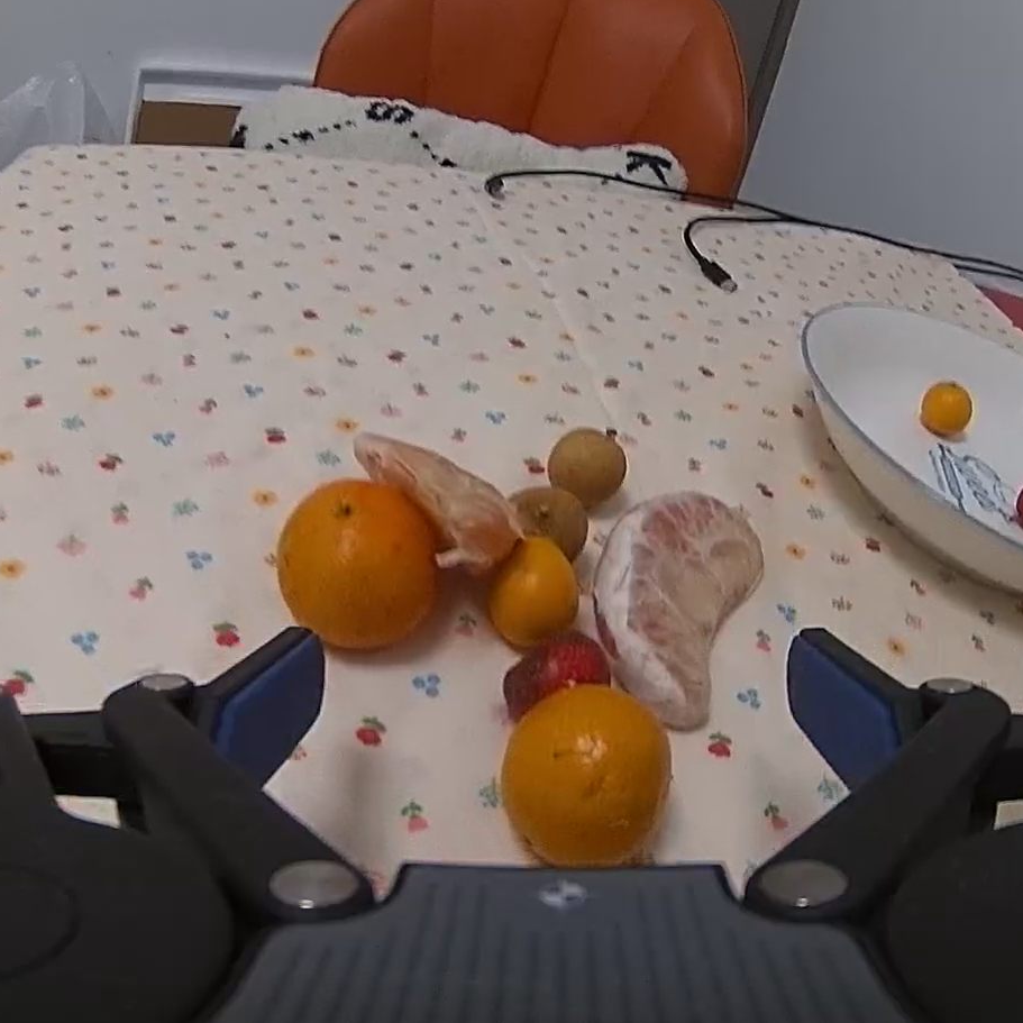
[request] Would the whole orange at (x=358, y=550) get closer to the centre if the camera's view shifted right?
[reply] no
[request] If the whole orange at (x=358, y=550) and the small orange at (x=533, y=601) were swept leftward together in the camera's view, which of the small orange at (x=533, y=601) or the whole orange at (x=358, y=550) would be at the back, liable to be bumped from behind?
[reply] the small orange
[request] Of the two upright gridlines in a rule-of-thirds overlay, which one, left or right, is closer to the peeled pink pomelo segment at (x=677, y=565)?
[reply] right
